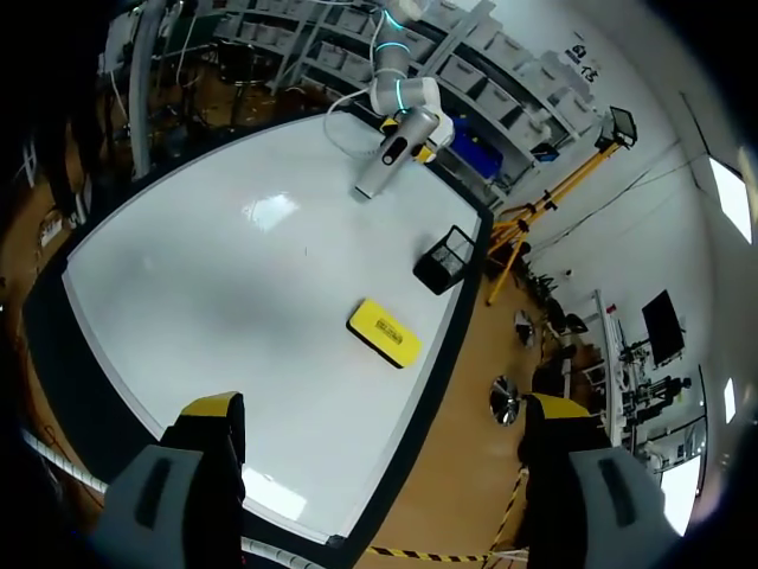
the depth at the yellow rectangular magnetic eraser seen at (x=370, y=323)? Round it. The depth is 14 inches.
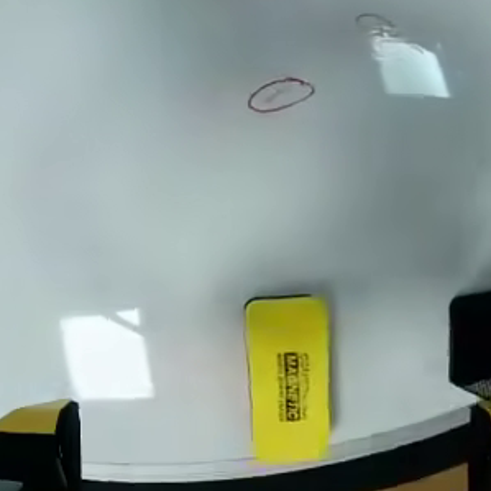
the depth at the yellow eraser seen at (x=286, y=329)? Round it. The depth is 8 inches.
